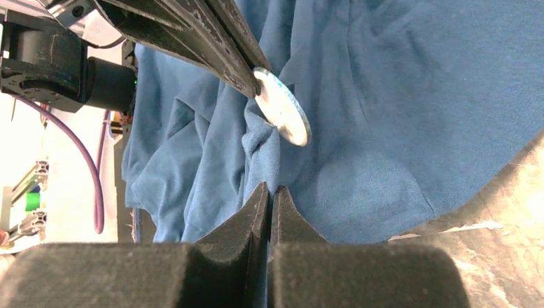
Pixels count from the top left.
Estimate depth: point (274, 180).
5.5 inches
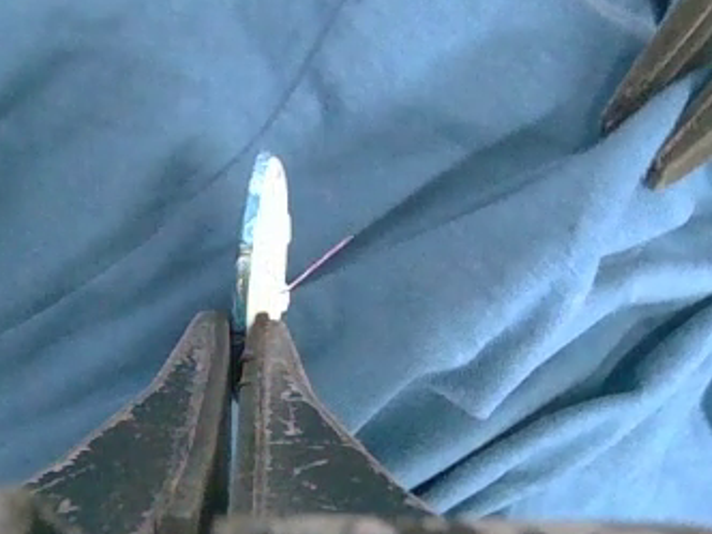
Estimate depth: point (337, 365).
6.8 inches
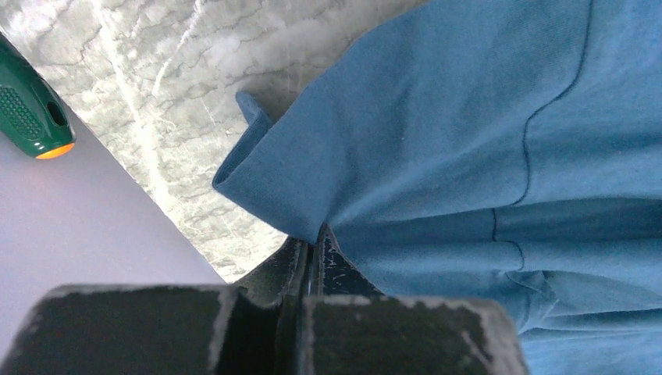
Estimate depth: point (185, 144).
6.3 inches
